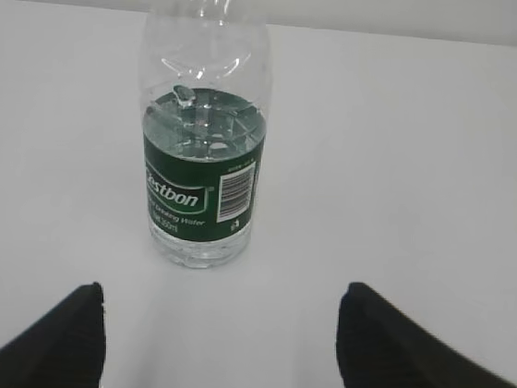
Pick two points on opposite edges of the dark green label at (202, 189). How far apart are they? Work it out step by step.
Actual size ≈ 5.3 cm
Edges: (148, 189), (254, 190)
Size in pixels = √((254 − 148)² + (190 − 189)²) = 106 px
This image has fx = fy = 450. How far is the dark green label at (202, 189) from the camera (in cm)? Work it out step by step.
Depth = focal length × actual size / size in pixels = 450 × 5.3 / 106 = 22.5 cm
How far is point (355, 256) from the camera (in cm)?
26.6
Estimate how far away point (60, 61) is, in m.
0.423
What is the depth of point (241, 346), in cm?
22.0
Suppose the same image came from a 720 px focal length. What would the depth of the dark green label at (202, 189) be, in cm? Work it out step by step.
Depth = focal length × actual size / size in pixels = 720 × 5.3 / 106 = 36.0 cm
